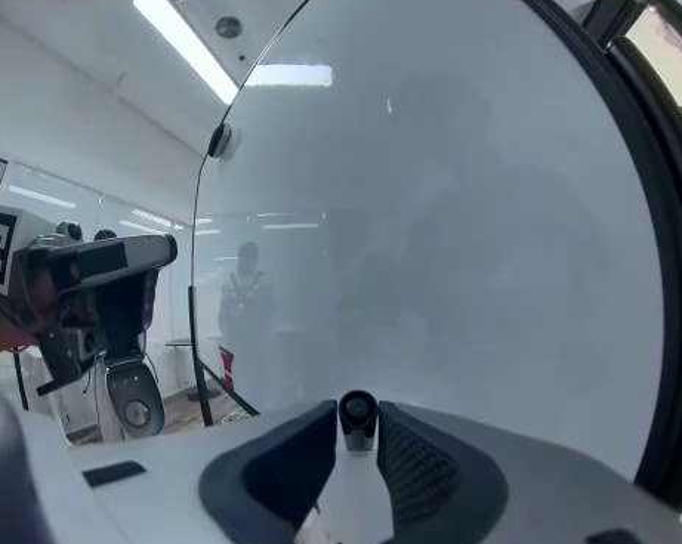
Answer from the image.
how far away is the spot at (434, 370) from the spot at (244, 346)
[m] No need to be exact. 0.36
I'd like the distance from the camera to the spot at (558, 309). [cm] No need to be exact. 9
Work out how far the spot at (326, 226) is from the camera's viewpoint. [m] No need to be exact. 0.23
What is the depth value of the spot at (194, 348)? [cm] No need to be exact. 83
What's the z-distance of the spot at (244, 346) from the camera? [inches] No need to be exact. 15
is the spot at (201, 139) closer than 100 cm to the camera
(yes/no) No
